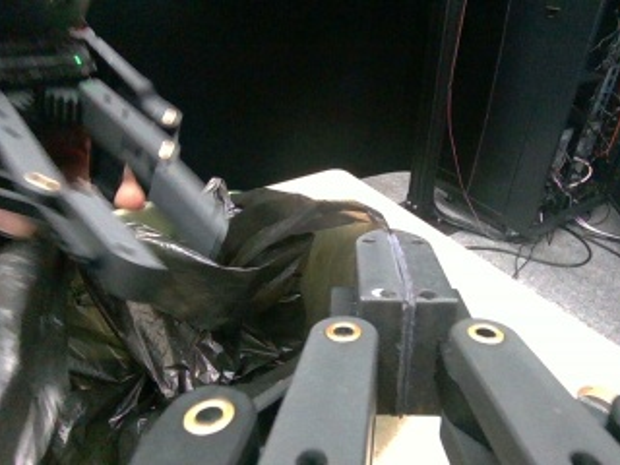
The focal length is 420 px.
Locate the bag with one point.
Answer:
(229, 262)

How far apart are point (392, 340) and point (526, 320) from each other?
0.447 m

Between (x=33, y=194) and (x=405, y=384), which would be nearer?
(x=405, y=384)

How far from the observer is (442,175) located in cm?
173.4

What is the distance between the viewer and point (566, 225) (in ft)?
5.930

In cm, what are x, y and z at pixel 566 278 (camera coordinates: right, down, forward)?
(97.5, 17.3, 151.5)

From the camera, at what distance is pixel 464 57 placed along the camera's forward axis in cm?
144.7

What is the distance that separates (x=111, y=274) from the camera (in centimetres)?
14.2

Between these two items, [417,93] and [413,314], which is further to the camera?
[417,93]

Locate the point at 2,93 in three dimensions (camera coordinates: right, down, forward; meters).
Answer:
(-0.115, -0.052, 0.168)

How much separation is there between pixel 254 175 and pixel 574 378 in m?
1.171

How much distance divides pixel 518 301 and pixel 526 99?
3.822 feet

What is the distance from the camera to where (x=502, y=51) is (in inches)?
53.77

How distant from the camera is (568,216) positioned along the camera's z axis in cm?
169.2

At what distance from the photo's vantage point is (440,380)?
0.243 ft

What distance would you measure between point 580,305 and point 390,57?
43.29 inches

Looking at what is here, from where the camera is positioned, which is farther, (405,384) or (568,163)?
(568,163)

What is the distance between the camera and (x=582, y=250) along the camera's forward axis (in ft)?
5.428
